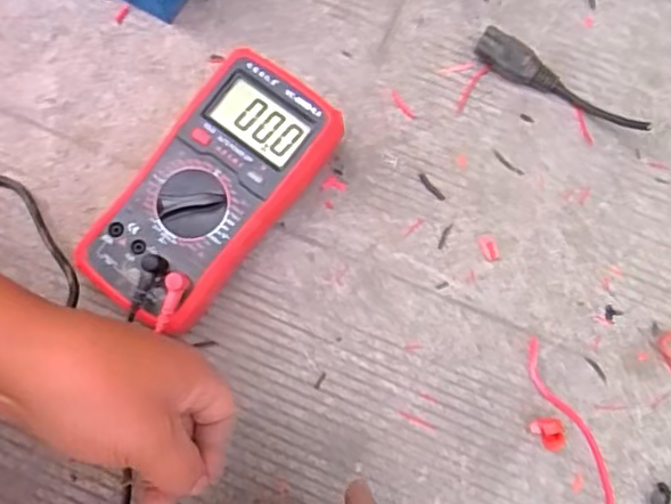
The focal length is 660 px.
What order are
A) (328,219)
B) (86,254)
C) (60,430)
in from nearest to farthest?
(60,430), (86,254), (328,219)

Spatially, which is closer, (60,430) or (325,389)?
(60,430)

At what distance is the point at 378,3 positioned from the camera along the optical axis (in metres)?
0.522

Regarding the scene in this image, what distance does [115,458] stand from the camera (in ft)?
0.911

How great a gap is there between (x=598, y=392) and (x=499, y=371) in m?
0.068

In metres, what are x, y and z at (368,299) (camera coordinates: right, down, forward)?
(0.023, 0.033, 0.459)

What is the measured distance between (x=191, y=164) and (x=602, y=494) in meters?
0.341

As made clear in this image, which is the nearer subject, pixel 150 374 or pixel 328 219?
pixel 150 374

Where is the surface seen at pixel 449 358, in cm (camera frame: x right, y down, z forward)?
(7.7, 7.2, 45.1)

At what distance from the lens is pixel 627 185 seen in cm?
48.6

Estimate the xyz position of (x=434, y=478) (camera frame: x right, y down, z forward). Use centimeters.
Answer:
(6.4, 14.7, 43.1)

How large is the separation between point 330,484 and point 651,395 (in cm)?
22.3

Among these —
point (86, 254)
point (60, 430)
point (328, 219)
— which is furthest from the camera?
point (328, 219)

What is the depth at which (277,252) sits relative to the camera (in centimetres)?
46.6

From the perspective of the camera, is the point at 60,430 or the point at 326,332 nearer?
the point at 60,430

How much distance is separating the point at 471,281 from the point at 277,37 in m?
0.237

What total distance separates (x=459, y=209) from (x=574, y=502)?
20.9 cm

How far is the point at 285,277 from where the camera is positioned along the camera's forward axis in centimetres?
46.2

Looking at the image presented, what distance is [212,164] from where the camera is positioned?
0.431 metres

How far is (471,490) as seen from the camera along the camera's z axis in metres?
0.429

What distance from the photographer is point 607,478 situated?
0.432 meters

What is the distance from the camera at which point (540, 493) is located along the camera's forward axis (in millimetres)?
429

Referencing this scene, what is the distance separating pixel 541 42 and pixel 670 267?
19.5cm
